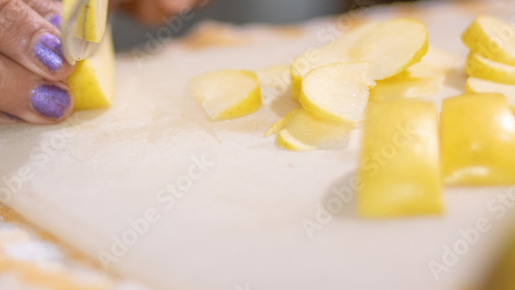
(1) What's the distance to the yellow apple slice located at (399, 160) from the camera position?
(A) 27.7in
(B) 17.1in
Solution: B
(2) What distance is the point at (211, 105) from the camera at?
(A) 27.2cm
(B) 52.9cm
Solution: B
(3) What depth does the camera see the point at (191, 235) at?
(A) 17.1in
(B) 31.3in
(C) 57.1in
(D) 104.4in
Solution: A
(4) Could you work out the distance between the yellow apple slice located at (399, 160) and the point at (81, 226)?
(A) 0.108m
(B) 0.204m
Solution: A
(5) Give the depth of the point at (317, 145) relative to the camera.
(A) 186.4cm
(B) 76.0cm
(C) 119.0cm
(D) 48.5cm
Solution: D
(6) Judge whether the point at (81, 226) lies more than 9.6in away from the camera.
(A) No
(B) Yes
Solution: B
